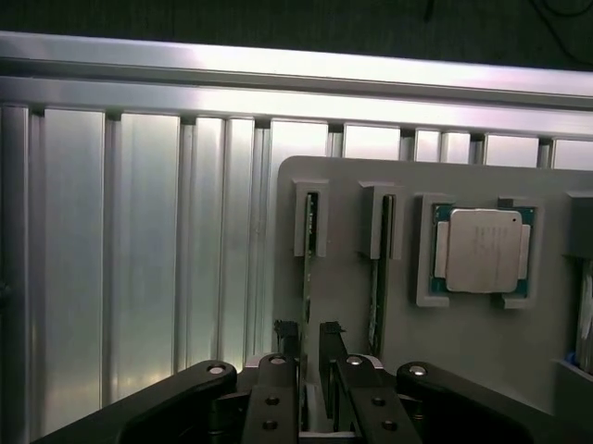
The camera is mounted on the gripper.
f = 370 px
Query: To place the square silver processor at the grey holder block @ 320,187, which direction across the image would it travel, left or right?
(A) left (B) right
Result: (A) left
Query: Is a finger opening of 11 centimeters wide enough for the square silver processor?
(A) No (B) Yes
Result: (B) Yes
